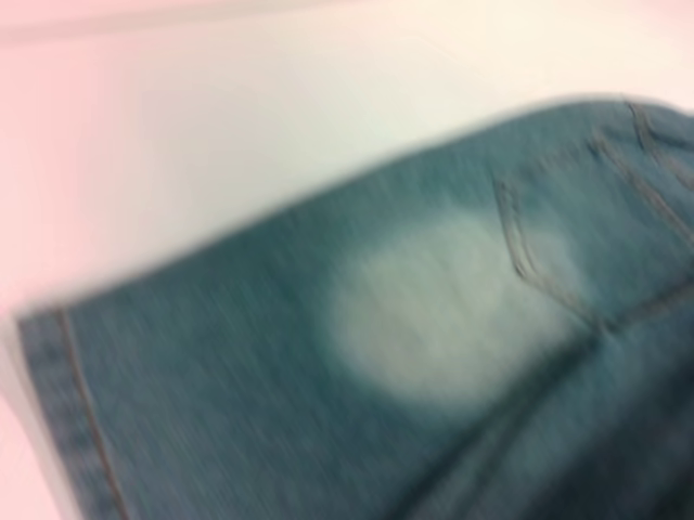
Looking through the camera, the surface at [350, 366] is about 11.6 in away.
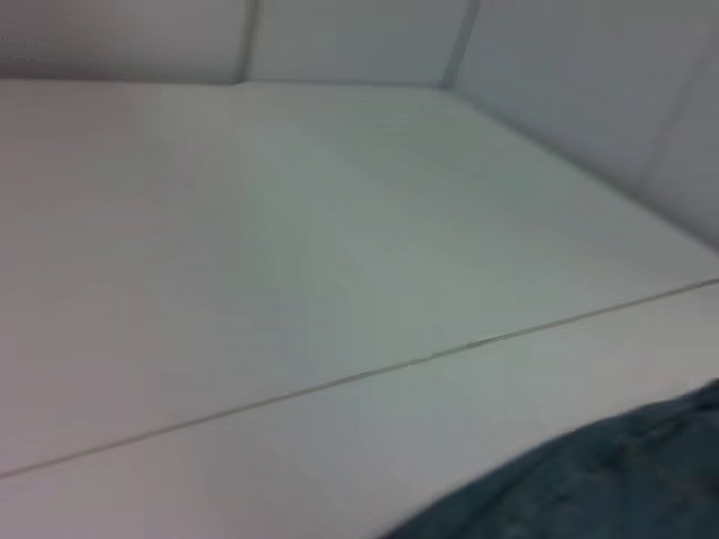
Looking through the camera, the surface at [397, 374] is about 19.4 in away.
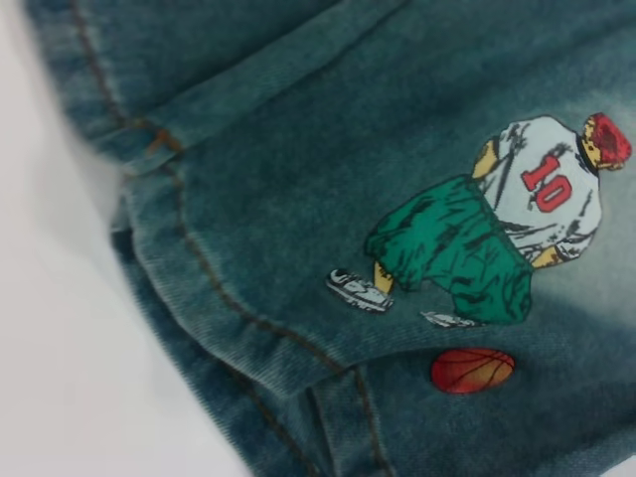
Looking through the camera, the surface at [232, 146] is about 7.6 in away.
